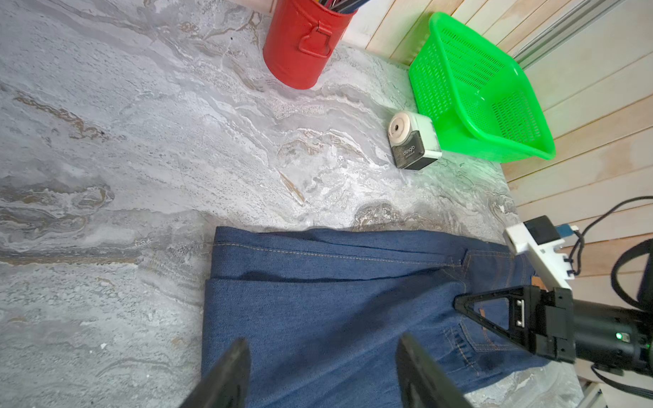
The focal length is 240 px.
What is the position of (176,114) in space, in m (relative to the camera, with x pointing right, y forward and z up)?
(-0.170, 0.271, 0.095)

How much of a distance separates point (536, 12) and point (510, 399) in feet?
2.35

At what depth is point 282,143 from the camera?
32.4cm

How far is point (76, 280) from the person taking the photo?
191 mm

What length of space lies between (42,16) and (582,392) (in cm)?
101.4

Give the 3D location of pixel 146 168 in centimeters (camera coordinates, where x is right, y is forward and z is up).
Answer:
(-18.1, 24.0, 3.4)

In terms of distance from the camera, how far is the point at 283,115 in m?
0.34

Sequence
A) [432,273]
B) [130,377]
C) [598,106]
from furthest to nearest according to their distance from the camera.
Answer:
[598,106], [432,273], [130,377]

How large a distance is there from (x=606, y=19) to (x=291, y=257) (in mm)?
783

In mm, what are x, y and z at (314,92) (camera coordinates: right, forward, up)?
(-19, 382, 165)

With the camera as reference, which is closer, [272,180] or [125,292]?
[125,292]

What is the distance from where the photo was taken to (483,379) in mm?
335

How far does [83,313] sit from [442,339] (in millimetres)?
393

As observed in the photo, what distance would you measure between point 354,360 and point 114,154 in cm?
31.3

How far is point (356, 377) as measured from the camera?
0.26 meters

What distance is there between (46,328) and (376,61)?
570 millimetres

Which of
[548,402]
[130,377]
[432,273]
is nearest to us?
[130,377]

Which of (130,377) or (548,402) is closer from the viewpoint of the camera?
(130,377)

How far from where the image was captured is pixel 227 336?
213 mm

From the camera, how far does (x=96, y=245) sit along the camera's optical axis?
0.667 ft

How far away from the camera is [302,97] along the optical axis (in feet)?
1.20

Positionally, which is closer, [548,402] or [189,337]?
[189,337]

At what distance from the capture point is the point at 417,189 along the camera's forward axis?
425 millimetres
